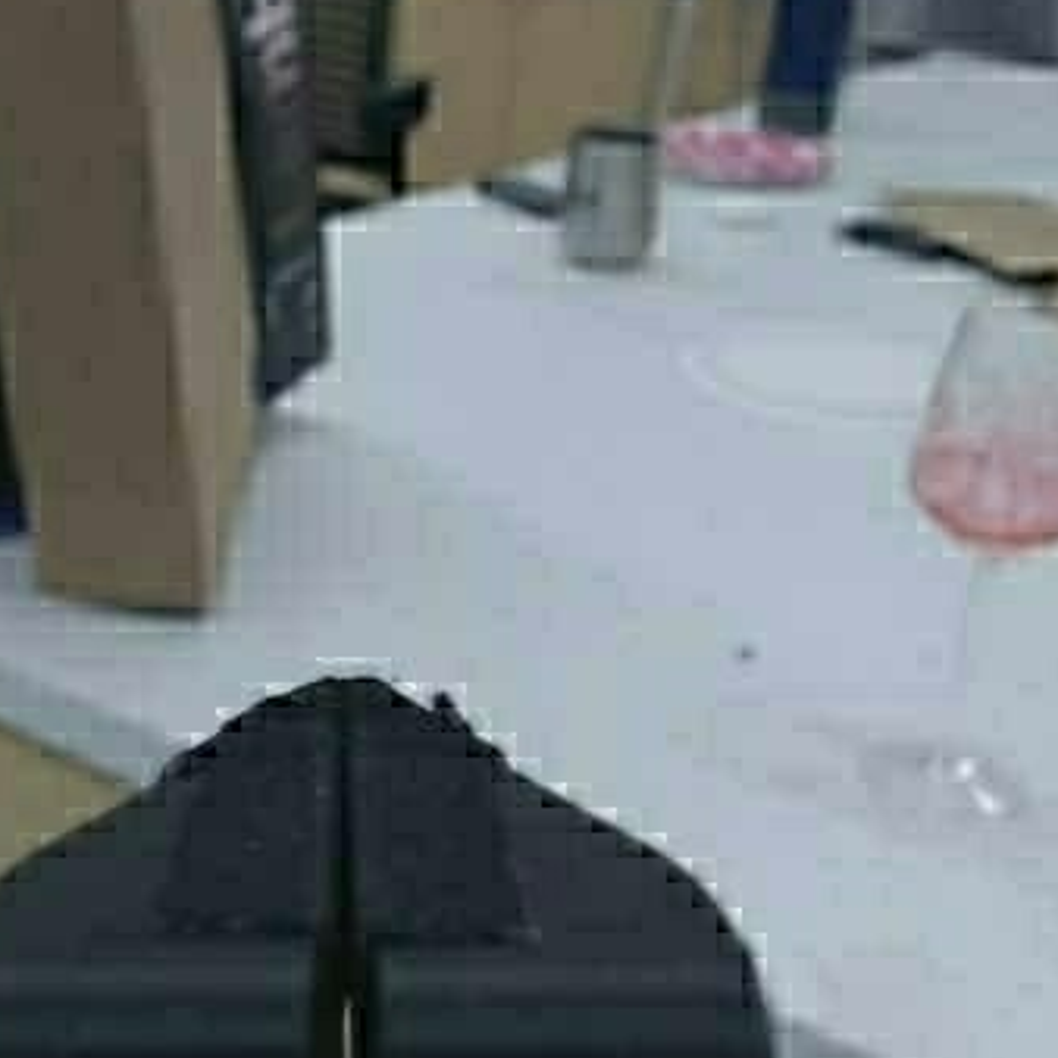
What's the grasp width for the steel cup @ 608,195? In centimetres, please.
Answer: around 7 cm
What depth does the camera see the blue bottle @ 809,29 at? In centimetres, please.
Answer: around 217 cm
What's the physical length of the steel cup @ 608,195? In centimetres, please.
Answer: around 11 cm
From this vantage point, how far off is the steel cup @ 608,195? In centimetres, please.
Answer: around 164 cm
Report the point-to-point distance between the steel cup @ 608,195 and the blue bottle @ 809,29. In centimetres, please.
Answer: around 66 cm
